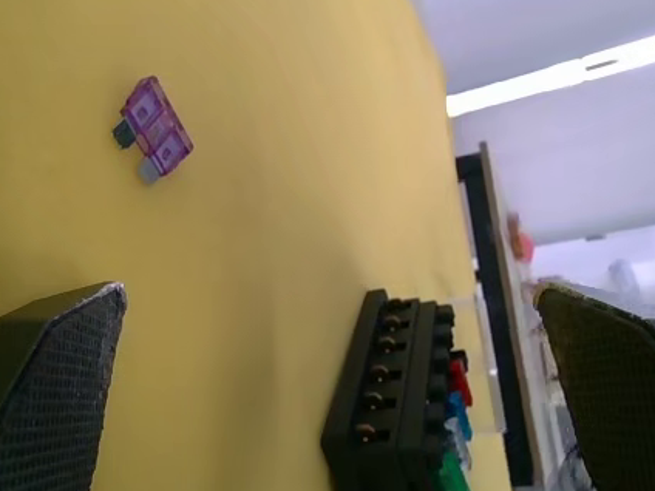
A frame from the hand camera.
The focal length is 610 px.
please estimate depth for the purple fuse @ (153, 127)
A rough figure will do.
I'd estimate 0.12 meters.

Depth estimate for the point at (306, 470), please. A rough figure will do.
Looks like 0.17 meters.

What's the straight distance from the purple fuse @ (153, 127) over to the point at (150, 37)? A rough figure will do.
About 0.03 meters, straight-line.

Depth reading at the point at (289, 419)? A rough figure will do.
About 0.16 meters.

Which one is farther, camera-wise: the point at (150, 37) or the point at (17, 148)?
It's the point at (150, 37).

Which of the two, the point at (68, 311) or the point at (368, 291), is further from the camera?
The point at (368, 291) is deeper.

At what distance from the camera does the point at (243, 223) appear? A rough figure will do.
The depth is 0.16 meters.

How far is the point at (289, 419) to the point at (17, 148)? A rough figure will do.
Looks like 0.10 meters.

